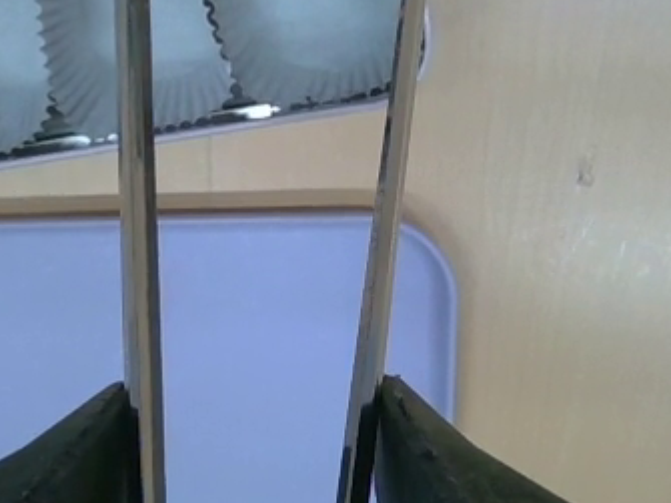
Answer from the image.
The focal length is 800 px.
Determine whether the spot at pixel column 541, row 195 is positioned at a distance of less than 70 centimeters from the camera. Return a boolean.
true
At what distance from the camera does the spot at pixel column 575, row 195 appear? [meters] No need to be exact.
The distance between the lens and the spot at pixel column 575, row 195 is 0.30 meters.
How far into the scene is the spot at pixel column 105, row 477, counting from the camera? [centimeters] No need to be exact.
The camera is separated from the spot at pixel column 105, row 477 by 11 centimeters.
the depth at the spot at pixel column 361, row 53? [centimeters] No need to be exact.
The depth of the spot at pixel column 361, row 53 is 27 centimeters.
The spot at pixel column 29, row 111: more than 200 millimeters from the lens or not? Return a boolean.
true
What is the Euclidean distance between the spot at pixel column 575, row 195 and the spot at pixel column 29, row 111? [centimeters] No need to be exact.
A string stretched from the spot at pixel column 575, row 195 to the spot at pixel column 29, row 111 would measure 20 centimeters.
